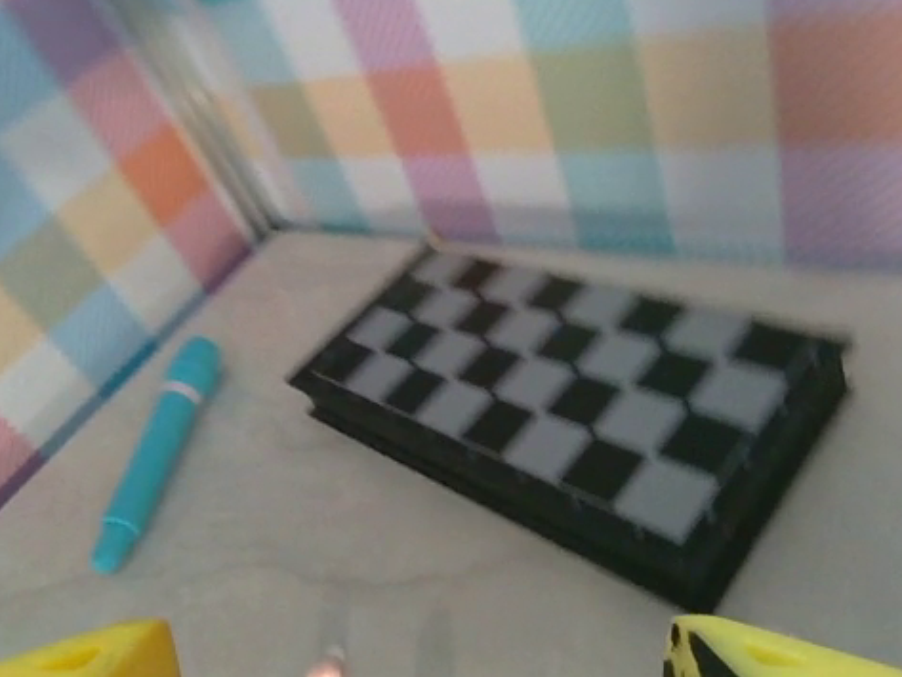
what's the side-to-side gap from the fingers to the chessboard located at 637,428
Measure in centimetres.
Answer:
13.1 centimetres to the right
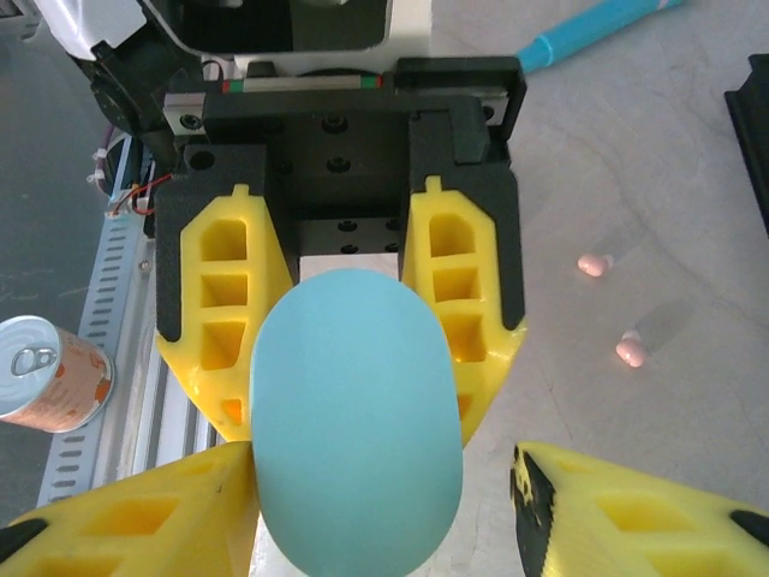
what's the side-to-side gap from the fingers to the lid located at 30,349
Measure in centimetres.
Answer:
25.4 centimetres to the left
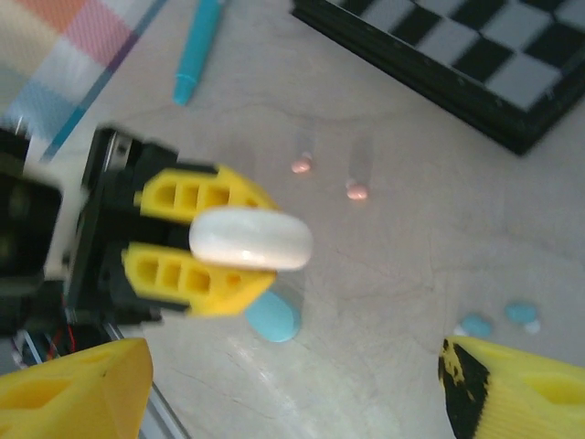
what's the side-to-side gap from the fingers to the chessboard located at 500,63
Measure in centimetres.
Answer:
18.5 centimetres to the right
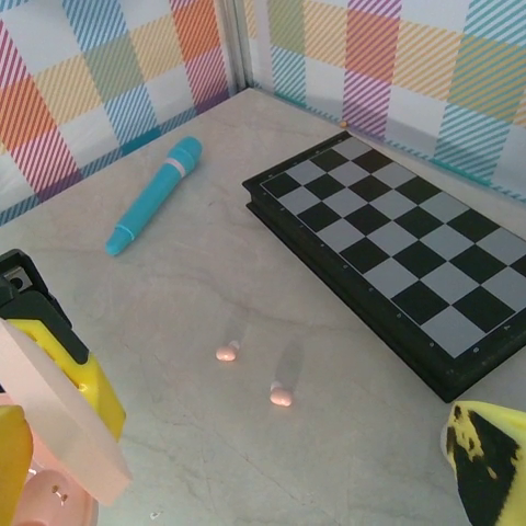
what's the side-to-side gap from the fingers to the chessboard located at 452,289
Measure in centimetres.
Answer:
21.5 centimetres to the right
